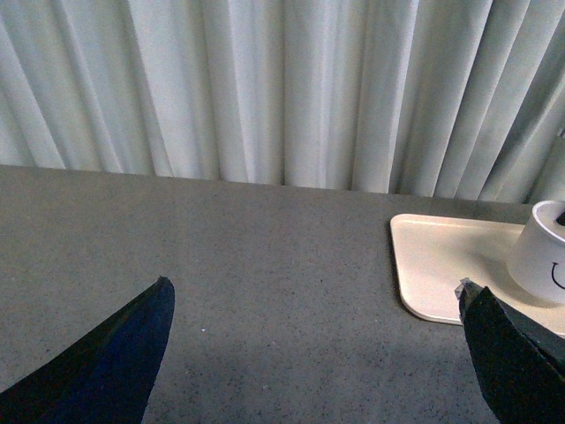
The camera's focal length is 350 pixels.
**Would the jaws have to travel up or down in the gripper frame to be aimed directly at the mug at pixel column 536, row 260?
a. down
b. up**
a

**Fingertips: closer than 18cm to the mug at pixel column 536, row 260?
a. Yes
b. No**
b

